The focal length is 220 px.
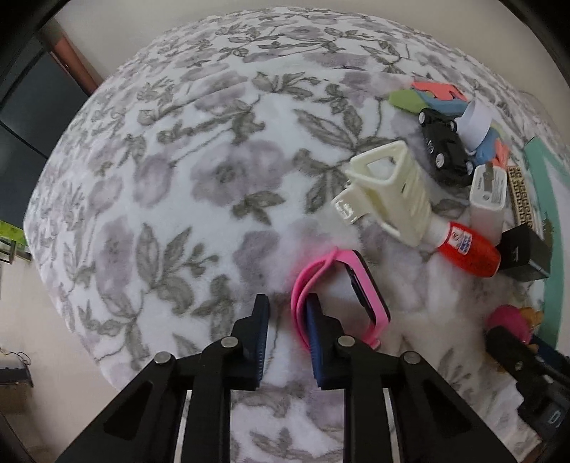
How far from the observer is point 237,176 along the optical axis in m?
0.152

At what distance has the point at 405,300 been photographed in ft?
0.387

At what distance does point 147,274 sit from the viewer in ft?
0.470

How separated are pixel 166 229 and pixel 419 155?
207 mm

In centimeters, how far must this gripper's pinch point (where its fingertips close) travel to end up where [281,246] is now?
3.4

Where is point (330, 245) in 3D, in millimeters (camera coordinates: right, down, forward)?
(28, 0, 132)

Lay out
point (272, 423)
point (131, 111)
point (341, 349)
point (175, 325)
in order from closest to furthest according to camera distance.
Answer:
point (341, 349) < point (272, 423) < point (175, 325) < point (131, 111)

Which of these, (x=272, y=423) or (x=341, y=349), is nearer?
(x=341, y=349)

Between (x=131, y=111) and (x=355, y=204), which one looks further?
(x=131, y=111)

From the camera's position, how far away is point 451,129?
0.121m

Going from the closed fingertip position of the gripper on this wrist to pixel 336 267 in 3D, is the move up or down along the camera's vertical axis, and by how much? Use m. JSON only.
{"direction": "up", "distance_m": 0.021}

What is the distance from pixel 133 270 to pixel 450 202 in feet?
0.836

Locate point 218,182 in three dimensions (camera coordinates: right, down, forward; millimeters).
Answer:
(-49, -46, 153)

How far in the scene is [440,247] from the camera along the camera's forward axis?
115mm

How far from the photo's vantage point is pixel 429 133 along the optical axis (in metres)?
0.123

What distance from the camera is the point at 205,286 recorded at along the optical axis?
0.136m

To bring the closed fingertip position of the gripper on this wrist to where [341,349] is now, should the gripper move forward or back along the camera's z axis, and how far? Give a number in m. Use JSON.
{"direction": "back", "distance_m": 0.062}

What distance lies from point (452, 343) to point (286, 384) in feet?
0.379

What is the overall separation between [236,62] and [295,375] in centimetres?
32.9

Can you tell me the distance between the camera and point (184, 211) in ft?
0.496

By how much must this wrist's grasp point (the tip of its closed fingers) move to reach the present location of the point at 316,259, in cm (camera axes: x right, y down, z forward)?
(1.9, -2.6, 0.0)

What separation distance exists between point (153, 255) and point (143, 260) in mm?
11

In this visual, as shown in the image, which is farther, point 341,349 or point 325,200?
point 325,200

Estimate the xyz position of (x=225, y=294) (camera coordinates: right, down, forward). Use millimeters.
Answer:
(-37, 32, 133)

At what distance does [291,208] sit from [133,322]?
0.151 m

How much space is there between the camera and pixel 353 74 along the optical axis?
0.170 m

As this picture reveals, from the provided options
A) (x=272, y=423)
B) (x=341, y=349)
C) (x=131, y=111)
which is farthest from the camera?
(x=131, y=111)
